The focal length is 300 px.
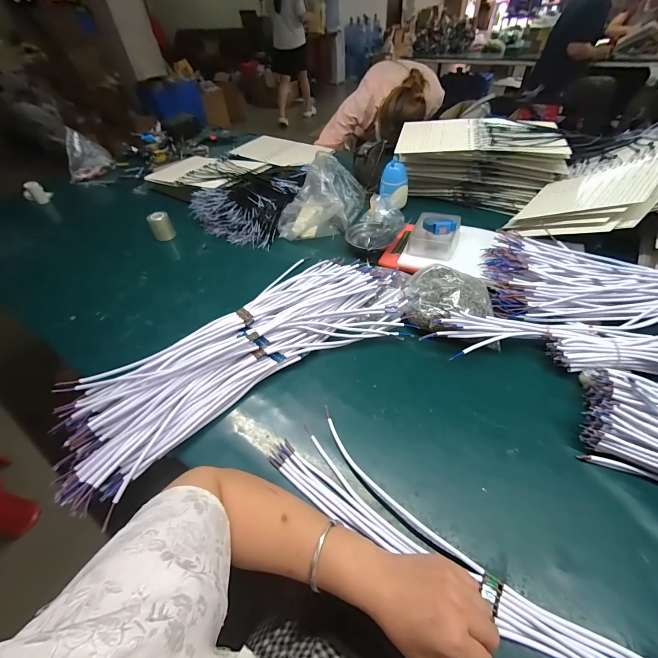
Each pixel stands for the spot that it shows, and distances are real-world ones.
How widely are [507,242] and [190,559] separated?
2.568 ft

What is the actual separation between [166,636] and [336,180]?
0.990 m

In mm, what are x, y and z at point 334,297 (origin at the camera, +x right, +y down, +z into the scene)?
(12, -65, 619)

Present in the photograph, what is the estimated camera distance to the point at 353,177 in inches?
37.60

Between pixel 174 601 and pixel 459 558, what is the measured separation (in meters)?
0.312

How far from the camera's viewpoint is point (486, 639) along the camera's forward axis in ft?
0.889

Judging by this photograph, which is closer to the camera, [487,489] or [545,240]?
[487,489]

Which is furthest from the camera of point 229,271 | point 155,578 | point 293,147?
point 293,147

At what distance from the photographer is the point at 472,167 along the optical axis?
2.843ft

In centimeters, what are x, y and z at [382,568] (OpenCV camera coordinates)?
(5.3, 23.9, 30.2)

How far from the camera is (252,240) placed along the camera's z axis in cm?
87.1

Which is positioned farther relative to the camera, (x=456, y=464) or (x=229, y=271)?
(x=229, y=271)

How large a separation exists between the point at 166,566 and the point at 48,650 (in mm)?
83

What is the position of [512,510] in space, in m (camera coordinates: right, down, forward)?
(0.234, 0.231, 0.385)

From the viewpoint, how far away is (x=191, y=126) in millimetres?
1581

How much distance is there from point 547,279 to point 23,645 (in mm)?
784

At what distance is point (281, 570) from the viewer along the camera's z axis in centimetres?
31.2

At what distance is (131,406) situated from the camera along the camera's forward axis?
459 millimetres

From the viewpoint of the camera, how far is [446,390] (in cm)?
50.8

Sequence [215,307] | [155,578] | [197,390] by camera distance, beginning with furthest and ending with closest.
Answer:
[215,307]
[197,390]
[155,578]

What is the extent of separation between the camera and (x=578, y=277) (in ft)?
2.015

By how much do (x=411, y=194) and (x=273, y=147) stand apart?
867mm

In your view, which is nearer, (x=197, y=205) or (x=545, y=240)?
(x=545, y=240)
